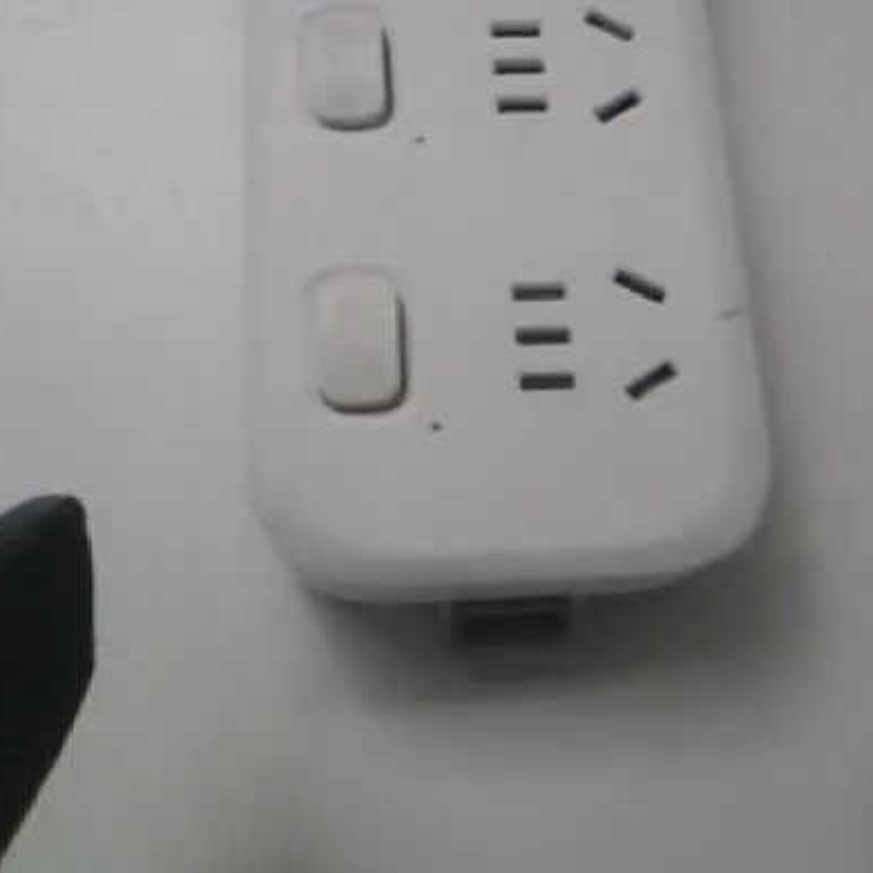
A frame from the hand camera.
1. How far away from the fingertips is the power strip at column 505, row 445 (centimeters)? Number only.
2.9
